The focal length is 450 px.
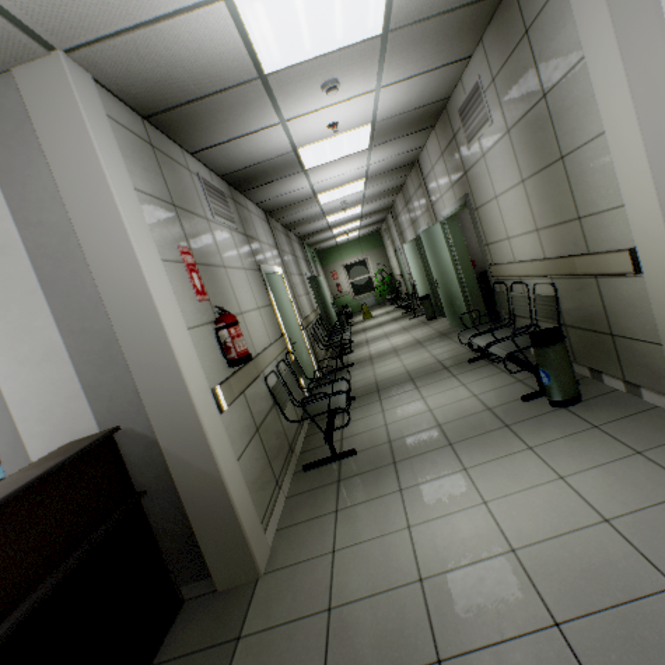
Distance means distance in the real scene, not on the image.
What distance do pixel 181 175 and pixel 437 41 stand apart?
8.32 ft

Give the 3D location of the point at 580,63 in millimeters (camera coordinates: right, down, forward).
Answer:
(1614, -1742, 2788)

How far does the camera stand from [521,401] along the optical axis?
4123mm

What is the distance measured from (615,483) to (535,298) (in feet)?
7.86

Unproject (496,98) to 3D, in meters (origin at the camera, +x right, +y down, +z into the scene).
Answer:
(1.57, -2.22, 4.15)

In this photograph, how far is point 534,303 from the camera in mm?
4536

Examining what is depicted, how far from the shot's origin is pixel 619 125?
2.57 metres

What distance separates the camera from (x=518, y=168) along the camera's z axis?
4165mm

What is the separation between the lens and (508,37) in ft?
11.7

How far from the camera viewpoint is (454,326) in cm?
889

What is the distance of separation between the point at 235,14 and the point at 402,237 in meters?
11.2

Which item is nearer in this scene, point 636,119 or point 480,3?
point 636,119

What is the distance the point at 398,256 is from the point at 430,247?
24.7 feet

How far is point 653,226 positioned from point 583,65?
114 cm

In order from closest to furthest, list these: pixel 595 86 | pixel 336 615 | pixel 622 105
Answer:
pixel 336 615 → pixel 622 105 → pixel 595 86

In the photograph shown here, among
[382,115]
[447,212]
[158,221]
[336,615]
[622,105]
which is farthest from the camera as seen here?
[447,212]

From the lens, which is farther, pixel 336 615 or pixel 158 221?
pixel 158 221

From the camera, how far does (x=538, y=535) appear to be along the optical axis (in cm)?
231

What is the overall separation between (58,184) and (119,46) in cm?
88

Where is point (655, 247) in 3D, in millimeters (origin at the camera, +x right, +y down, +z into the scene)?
(1976, -520, 2608)

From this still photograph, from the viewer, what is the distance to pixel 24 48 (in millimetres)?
2453

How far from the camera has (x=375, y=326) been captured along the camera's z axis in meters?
13.7

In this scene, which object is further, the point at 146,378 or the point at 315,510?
the point at 315,510
